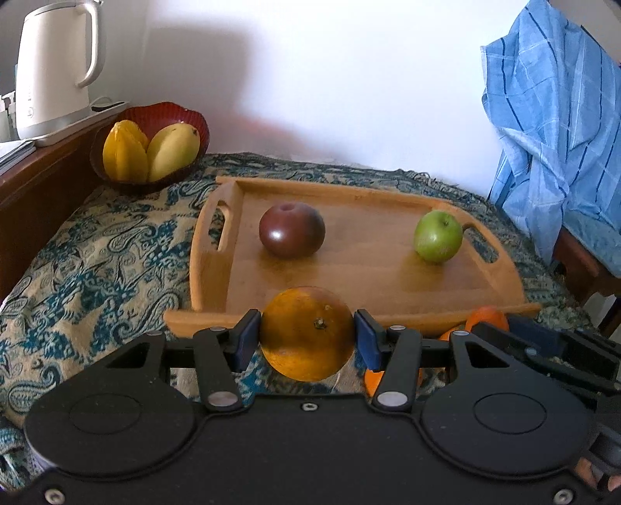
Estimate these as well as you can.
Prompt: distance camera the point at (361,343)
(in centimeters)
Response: The point at (361,343) sits about 12 cm away.

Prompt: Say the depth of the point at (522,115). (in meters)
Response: Approximately 0.54 m.

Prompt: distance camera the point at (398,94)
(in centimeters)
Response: Roughly 60 cm.

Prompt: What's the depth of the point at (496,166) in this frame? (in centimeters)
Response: The point at (496,166) sits about 71 cm away.

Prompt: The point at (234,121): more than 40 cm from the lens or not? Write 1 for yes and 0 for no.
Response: 1

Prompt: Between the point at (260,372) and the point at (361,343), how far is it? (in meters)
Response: Roughly 0.10 m in a straight line.

